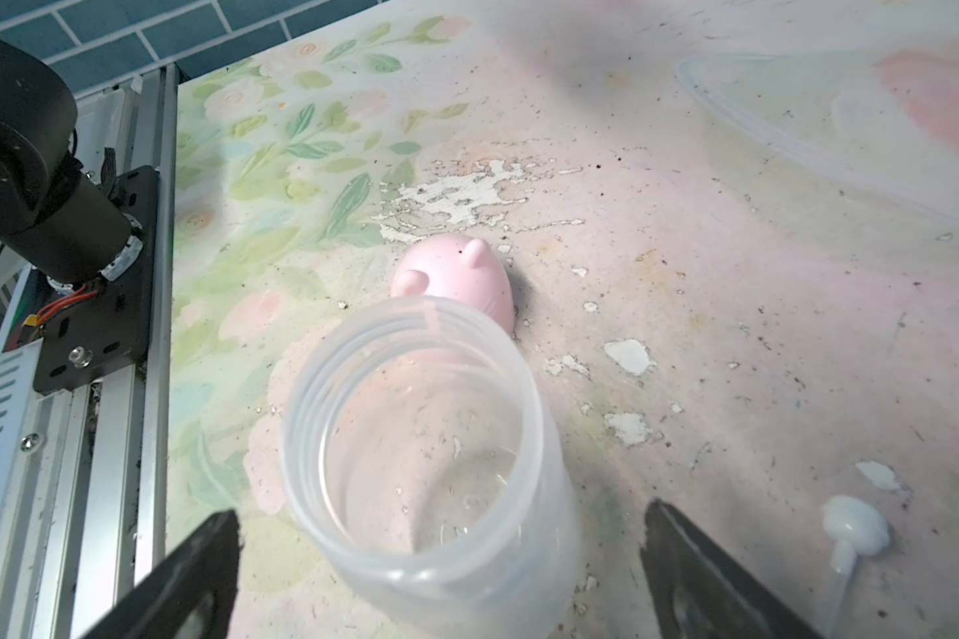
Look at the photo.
### How far must the jaws travel forward to reach the level of the pink dome cap, in centimeters? Tell me briefly.
Something like 12.7 centimeters.

